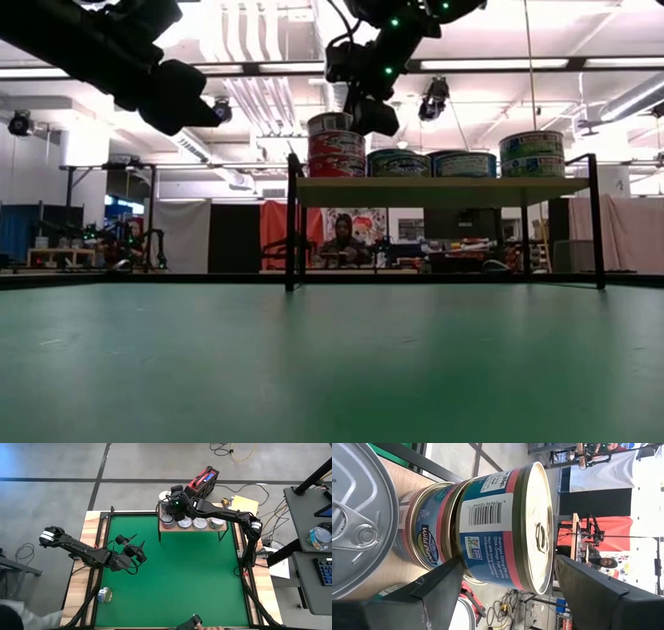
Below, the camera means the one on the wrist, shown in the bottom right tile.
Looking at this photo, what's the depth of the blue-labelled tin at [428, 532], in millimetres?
113 mm, roughly.
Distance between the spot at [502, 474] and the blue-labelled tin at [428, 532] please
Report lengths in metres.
Straight line: 0.061 m.
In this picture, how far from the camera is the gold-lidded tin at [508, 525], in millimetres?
Looks like 86 mm.
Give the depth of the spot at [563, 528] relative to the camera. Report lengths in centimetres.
301.6 cm from the camera.
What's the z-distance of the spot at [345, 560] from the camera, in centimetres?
The camera is 7.7 cm from the spot at [345, 560].
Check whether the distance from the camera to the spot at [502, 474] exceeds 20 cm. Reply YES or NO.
NO.
